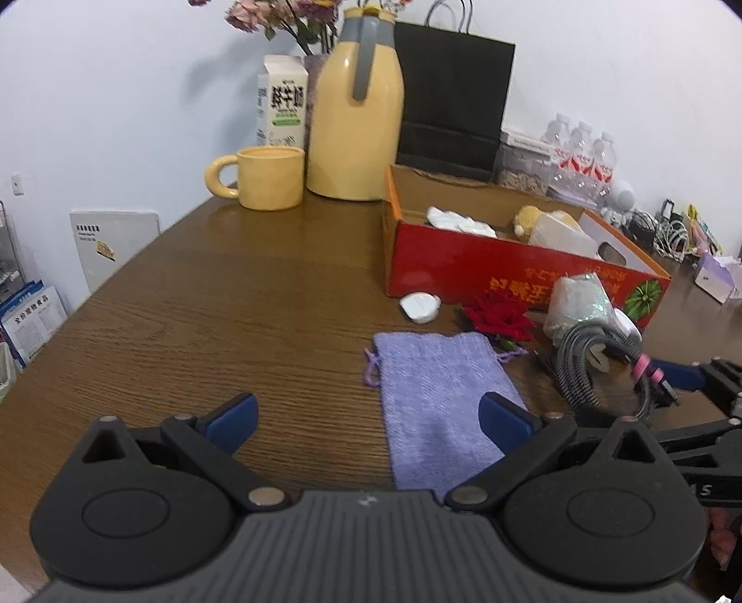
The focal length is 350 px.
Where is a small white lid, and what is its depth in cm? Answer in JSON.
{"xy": [419, 305], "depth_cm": 27.5}
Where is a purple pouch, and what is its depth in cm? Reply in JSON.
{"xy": [441, 398], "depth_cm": 20.6}
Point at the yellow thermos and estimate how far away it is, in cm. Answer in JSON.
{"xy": [354, 116], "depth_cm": 43.2}
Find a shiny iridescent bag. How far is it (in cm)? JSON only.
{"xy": [579, 302], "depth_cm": 23.8}
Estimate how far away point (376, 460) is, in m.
0.173
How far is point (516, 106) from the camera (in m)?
0.603
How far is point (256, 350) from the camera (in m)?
0.230
